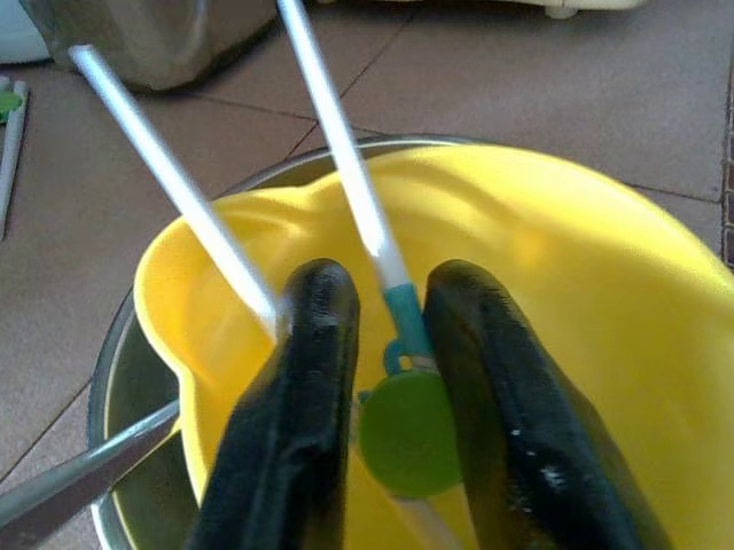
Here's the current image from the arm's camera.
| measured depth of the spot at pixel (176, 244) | 0.112 meters |
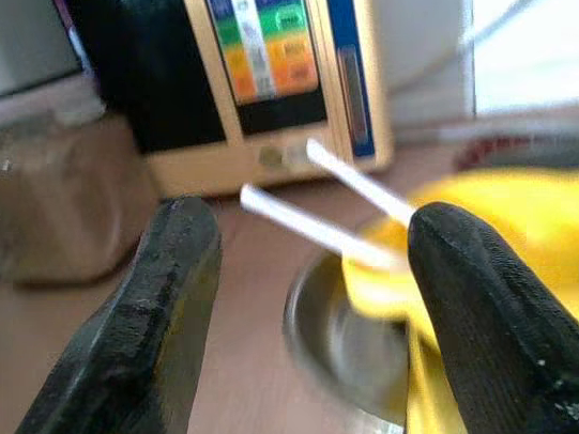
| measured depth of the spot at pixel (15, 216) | 0.299 meters |
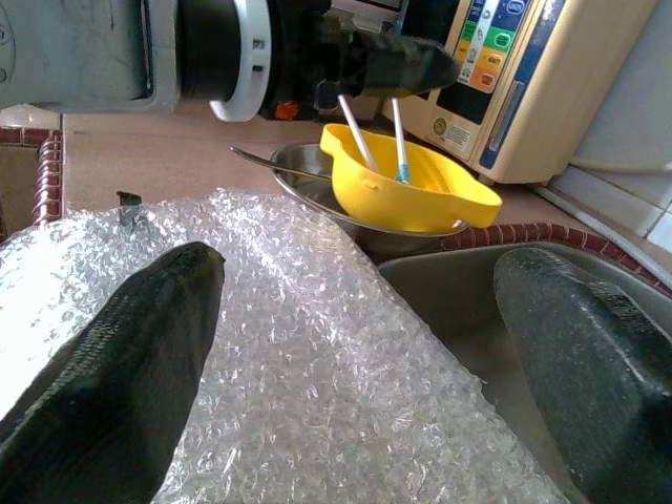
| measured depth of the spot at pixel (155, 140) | 0.389 meters |
